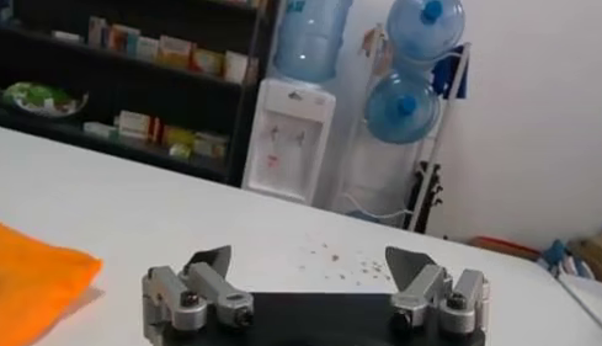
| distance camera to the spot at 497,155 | 76.3in |
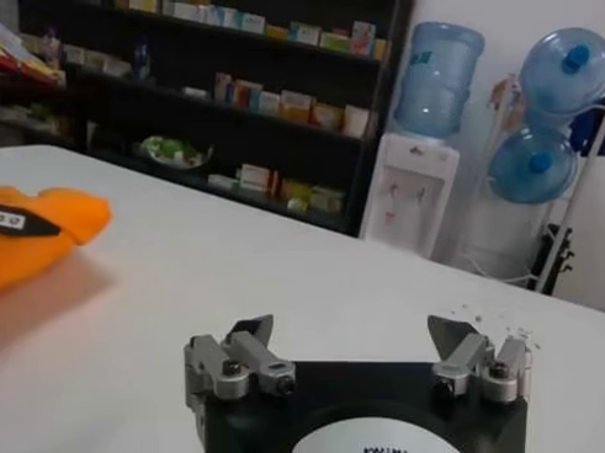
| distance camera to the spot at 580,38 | 45.8in |
